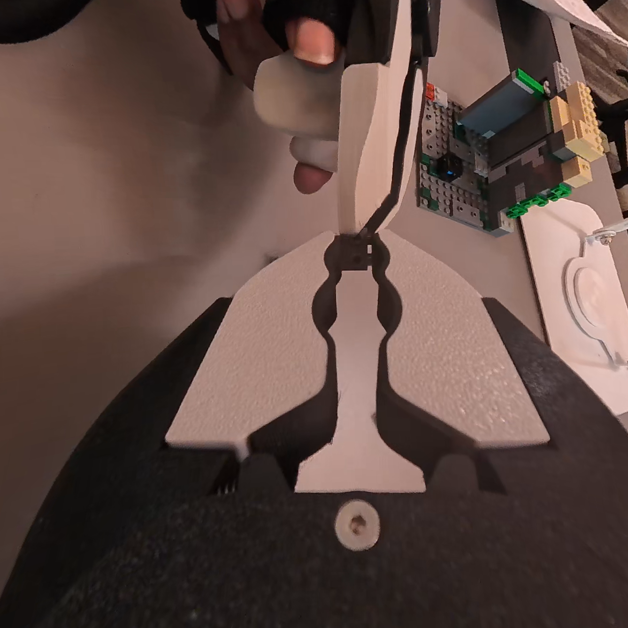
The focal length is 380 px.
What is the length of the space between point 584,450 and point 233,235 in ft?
0.63

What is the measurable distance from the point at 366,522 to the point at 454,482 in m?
0.01

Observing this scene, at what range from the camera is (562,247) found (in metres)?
0.36

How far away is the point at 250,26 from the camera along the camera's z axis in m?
0.15

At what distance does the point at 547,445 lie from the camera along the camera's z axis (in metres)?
0.06

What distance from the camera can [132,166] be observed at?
0.20 meters

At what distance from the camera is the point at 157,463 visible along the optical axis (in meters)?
0.07

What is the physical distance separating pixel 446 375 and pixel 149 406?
0.184 feet

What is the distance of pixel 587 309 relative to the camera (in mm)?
346

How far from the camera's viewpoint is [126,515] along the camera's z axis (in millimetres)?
62

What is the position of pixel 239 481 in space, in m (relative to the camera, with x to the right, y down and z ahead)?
(-0.011, 0.025, 0.064)

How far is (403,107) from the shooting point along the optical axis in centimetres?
14.6

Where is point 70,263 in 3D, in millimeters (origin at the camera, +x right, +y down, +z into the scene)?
(-107, -25, 182)

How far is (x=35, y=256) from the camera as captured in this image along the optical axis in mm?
177

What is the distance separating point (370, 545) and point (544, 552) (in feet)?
0.07

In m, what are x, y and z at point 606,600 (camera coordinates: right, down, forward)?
(0.034, 0.032, 0.045)

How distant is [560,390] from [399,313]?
3.6 centimetres

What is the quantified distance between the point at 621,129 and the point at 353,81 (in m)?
2.60
